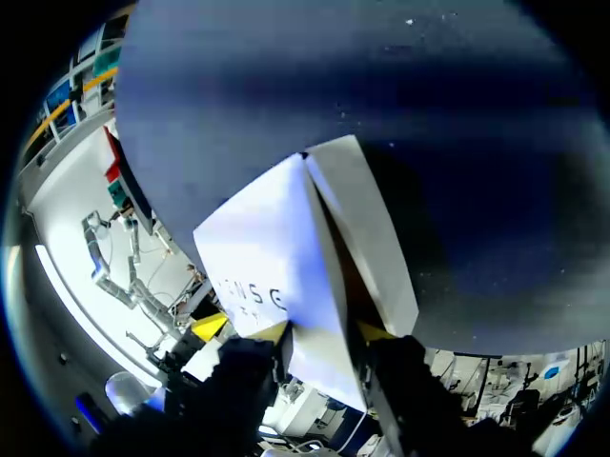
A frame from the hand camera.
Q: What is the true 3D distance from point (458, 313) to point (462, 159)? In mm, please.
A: approx. 124 millimetres
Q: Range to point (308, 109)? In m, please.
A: approx. 0.087 metres
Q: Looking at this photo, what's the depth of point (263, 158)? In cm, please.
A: approx. 12.7 centimetres
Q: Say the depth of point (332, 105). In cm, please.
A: approx. 8.0 centimetres
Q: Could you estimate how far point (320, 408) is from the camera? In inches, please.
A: approx. 136.9 inches
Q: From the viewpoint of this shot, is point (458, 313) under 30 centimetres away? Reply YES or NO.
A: YES
